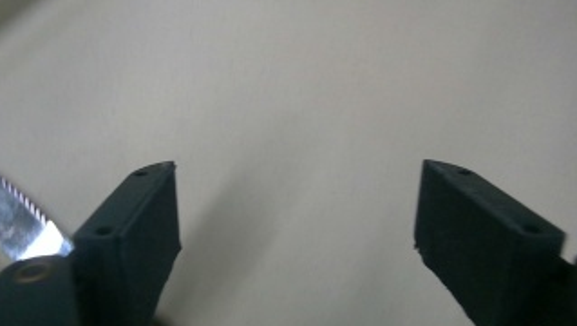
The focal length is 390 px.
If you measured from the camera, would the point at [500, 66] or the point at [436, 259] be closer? The point at [436, 259] sits closer.
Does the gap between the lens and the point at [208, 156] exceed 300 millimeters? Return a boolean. false
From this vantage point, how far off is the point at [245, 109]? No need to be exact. The point at [245, 109] sits about 167 millimeters away.
